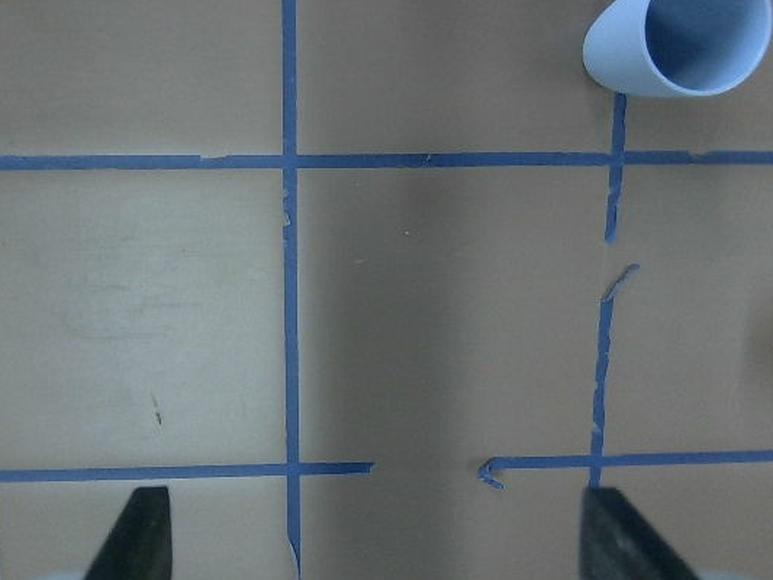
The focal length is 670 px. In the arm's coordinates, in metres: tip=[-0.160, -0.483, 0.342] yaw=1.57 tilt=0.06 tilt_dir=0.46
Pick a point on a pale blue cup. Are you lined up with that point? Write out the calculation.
Pale blue cup: pixel (686, 35)
Where the gripper would land: (322, 264)
Gap right in the picture ≈ 0.247 m
Gap up in the picture ≈ 0.157 m
Picture right, in the arm's axes = (cos(yaw), sin(yaw)) = (cos(1.57), sin(1.57)) = (0.001, 1.000)
Picture up, in the arm's axes = (-sin(yaw), cos(yaw)) = (-1.000, 0.001)
Move = gap right * picture right + gap up * picture up = 0.247 * (0.001, 1.000) + 0.157 * (-1.000, 0.001) = (-0.157, 0.247) m
Target = tip + move = (-0.160, -0.483) + (-0.157, 0.247) = (-0.317, -0.236) m
Distance to move = sqrt((-0.157)^2 + 0.247^2) = 0.293 m
Lined up (within 0.02 m)? 0.293 >= 0.02, so no
